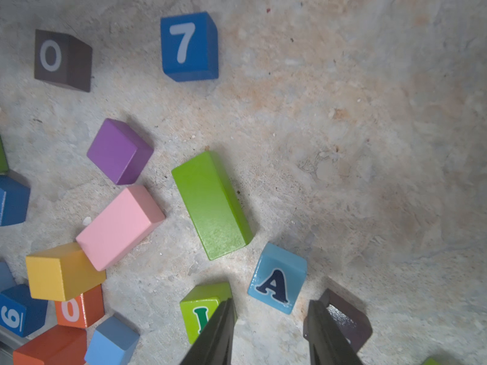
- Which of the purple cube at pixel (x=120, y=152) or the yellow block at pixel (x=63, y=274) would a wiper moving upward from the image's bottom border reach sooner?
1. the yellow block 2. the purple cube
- 1
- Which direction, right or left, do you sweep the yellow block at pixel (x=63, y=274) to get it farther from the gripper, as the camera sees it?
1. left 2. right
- 1
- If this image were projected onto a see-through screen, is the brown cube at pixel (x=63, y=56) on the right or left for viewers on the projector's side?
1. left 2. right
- 1
